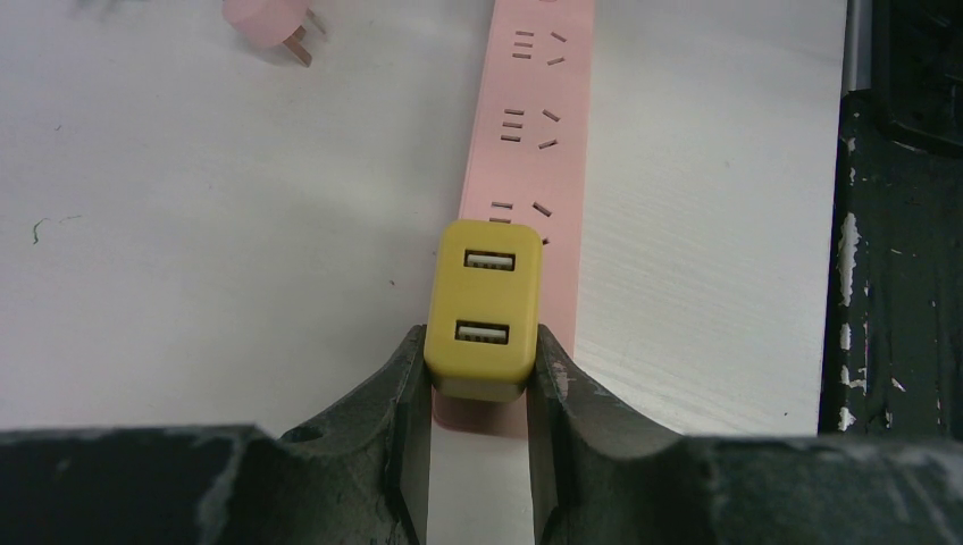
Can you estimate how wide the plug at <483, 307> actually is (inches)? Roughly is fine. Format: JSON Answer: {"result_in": 1}
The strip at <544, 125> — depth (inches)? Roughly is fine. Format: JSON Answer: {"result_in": 7}
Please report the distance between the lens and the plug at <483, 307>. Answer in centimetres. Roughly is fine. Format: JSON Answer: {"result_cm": 11}
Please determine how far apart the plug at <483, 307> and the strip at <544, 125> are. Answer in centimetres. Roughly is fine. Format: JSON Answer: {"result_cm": 10}
